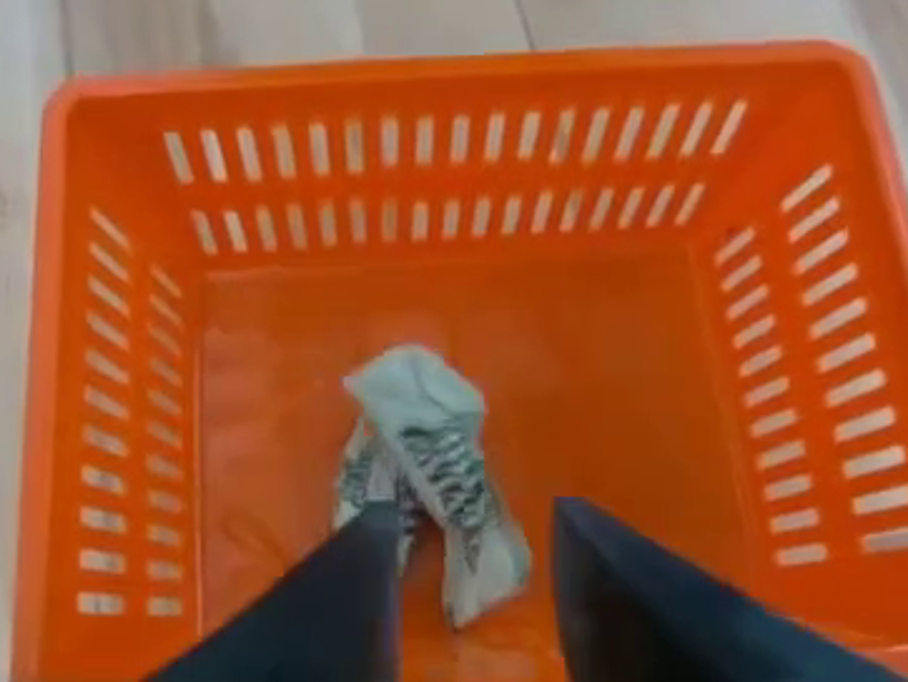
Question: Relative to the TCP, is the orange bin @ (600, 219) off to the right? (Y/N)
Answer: Y

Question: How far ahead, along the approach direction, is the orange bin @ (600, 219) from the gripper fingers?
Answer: approx. 0.096 meters

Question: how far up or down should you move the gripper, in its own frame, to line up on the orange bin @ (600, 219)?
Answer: up 0.029 meters

